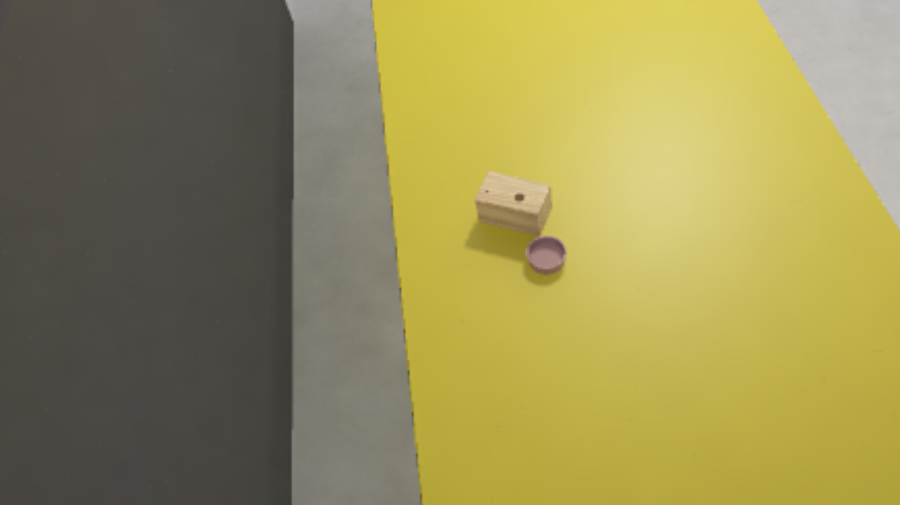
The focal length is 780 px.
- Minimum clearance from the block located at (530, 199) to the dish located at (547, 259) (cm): 1.1 centimetres
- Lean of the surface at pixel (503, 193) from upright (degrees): 89 degrees
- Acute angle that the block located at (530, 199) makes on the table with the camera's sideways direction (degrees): 23 degrees
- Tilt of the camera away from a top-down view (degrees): 36 degrees
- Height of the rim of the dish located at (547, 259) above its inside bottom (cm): 1.2 centimetres
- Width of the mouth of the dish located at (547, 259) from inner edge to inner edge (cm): 4.7 centimetres
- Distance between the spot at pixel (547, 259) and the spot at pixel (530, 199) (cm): 8.1 centimetres
